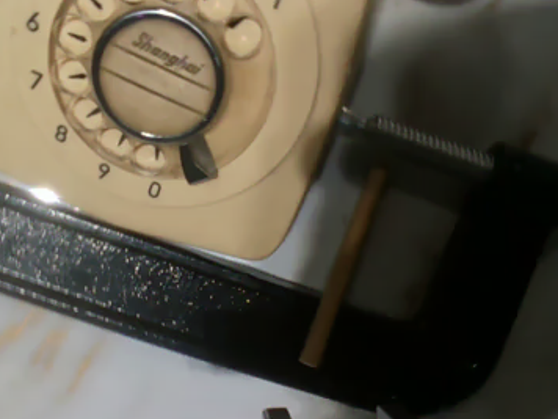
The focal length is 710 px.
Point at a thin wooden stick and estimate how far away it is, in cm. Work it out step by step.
Position in the image: (348, 255)
Edges: (308, 366), (380, 168)
Apparent size = √((380 − 308)² + (366 − 168)²) = 211 px
Physical size ≈ 8.9 cm
Distance from the camera = focal length × physical size ÷ apparent size = 710 × 8.9 ÷ 211 = 29.9 cm
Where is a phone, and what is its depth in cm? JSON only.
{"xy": [160, 87], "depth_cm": 22.4}
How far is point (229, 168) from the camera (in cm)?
24.5
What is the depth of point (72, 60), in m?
0.224
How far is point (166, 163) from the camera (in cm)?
24.2
